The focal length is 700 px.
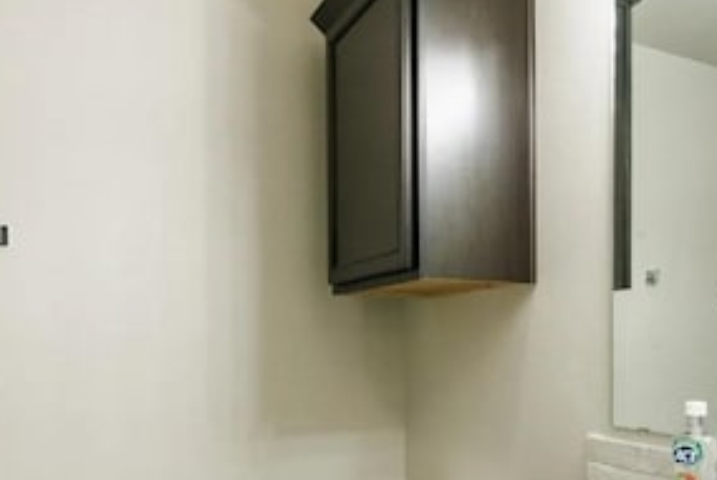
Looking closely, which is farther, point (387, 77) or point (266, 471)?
point (266, 471)

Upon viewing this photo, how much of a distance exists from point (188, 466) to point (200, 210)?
724 mm

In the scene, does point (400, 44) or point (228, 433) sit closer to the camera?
point (400, 44)

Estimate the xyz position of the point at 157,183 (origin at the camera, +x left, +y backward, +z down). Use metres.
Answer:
(0.52, -2.16, -0.13)

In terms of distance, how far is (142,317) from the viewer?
6.87 feet

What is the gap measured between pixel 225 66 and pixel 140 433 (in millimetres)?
1067

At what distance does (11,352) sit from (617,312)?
59.5 inches

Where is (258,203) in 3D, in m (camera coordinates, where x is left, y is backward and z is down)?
(0.27, -2.25, -0.09)

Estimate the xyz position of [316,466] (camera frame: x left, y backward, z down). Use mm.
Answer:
(122, -2194, 713)

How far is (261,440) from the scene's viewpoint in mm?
2151

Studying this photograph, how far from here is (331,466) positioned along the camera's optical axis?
221cm

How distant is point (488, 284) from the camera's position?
5.55 feet

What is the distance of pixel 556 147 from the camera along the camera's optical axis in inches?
63.0

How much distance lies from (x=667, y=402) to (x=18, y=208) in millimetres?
1663

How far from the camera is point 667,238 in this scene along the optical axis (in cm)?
129

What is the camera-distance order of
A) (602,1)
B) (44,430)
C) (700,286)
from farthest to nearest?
(44,430)
(602,1)
(700,286)

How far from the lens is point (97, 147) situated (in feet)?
6.97

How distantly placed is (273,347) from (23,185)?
732 mm

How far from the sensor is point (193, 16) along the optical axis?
226 centimetres

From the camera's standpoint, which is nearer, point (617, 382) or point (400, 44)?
point (617, 382)

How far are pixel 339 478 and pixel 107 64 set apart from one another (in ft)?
4.36

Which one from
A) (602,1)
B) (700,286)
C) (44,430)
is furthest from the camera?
(44,430)

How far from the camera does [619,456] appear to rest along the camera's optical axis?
130cm
